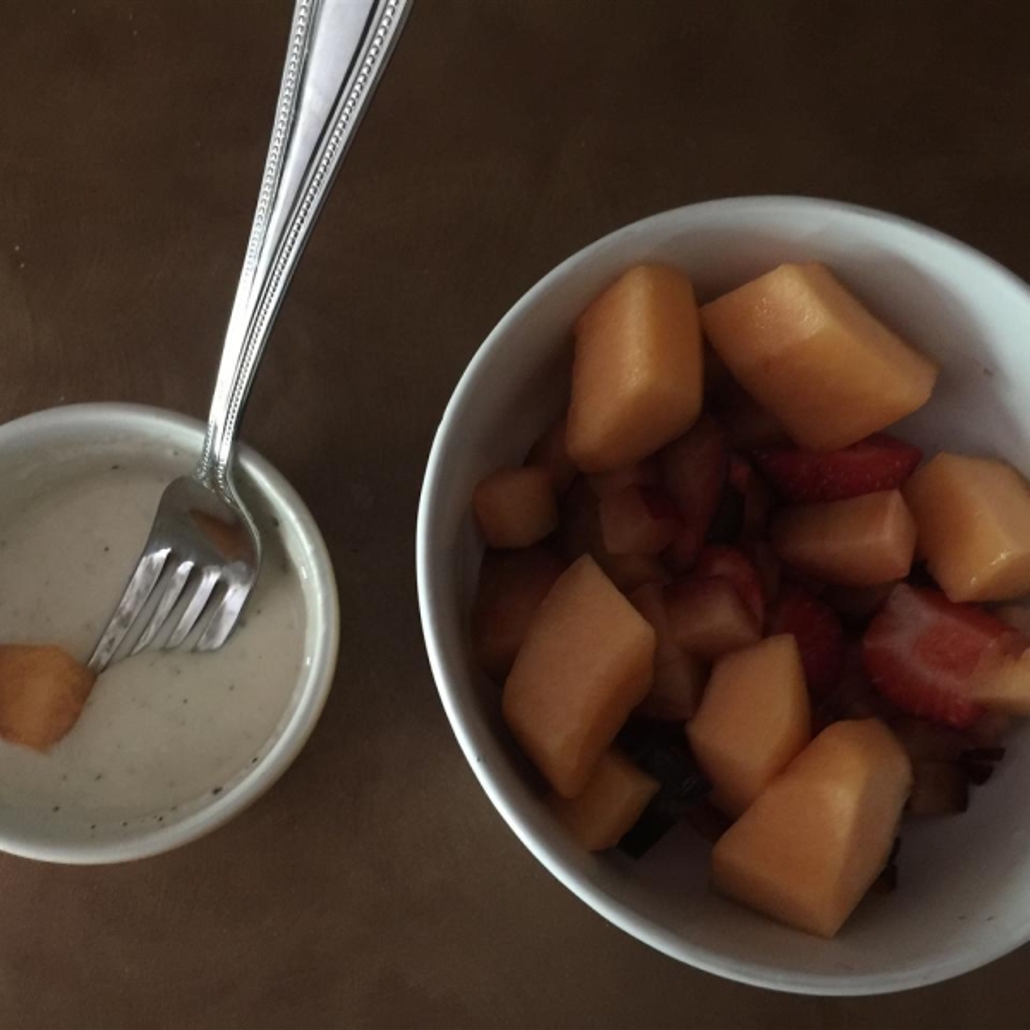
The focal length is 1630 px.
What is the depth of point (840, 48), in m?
0.368
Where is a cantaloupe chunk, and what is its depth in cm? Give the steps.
Position in the image: (577, 675)
Endpoints: (551, 785), (599, 569)
Size in the image = sqrt((599 - 551)^2 + (785 - 569)^2) = 221 px
True size ≈ 3.9 cm
Depth = focal length * true size / size in the image = 1630 * 3.9 / 221 = 28.8 cm
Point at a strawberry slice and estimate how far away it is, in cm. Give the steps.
Position in the image: (838, 469)
Endpoints: (766, 476), (919, 462)
Size in the image = sqrt((919 - 766)^2 + (476 - 462)^2) = 154 px
True size ≈ 3.0 cm
Depth = focal length * true size / size in the image = 1630 * 3.0 / 154 = 31.8 cm
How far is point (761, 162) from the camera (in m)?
0.363
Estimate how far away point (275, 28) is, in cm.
36.8
